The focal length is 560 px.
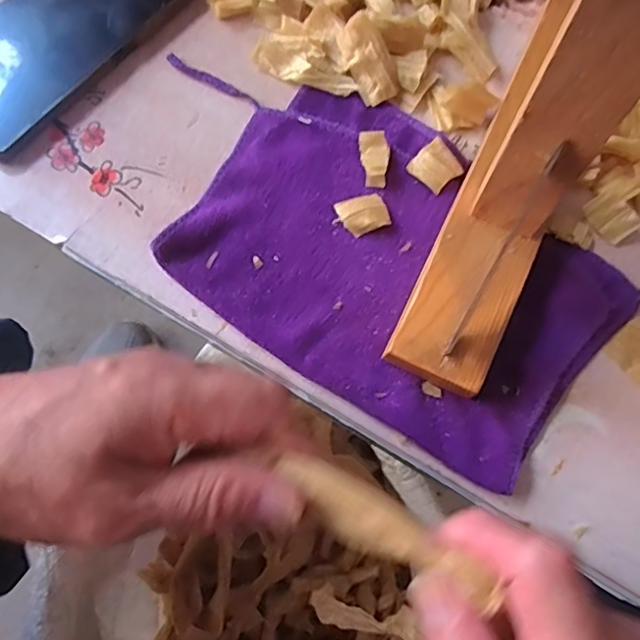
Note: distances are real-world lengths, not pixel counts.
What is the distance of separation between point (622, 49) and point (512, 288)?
123 mm

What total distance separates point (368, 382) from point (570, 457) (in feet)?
0.347

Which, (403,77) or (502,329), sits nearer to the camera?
(502,329)

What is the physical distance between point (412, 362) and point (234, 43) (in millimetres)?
221

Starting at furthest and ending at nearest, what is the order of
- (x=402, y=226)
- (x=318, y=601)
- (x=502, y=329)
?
(x=318, y=601) → (x=402, y=226) → (x=502, y=329)

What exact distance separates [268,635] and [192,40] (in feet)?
1.557

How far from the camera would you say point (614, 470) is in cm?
27.5

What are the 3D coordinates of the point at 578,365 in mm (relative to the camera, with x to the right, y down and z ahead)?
(132, 23, 287)

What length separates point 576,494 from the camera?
272 mm

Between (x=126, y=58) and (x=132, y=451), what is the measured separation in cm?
24.6

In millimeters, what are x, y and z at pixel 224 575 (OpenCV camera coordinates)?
(-84, 225, 495)

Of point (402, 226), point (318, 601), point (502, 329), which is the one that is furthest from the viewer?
point (318, 601)

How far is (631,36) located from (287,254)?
0.573 ft

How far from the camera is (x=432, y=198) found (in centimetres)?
30.3

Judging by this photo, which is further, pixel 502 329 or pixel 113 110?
pixel 113 110

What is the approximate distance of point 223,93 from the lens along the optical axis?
0.324 metres

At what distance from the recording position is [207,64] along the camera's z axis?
33.0 cm

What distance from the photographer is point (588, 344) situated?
28.7 cm

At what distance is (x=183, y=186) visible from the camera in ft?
1.015

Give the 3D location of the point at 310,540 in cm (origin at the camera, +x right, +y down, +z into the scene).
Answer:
(-0.9, 20.4, 52.1)

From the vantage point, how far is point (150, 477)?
18.8 centimetres

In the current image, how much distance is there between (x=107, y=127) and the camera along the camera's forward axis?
0.318 metres

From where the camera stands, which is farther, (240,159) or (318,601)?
(318,601)
